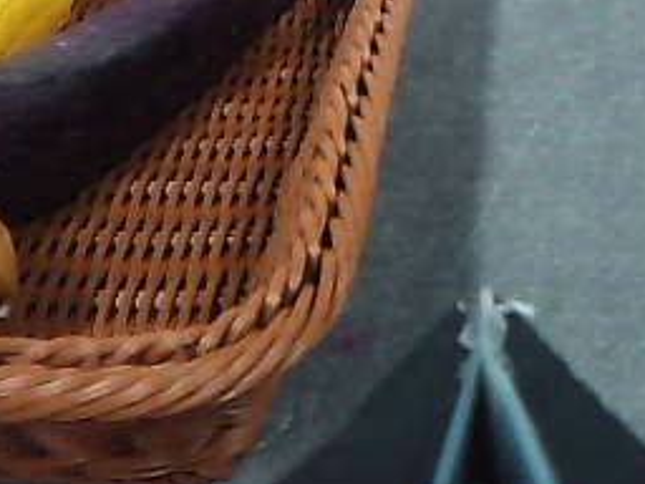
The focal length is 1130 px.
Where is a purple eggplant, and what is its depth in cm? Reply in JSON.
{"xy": [23, 129], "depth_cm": 29.4}
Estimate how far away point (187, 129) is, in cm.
35.9
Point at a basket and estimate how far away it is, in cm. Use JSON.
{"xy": [197, 268], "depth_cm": 30.6}
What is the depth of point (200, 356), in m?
0.207
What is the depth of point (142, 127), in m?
0.334
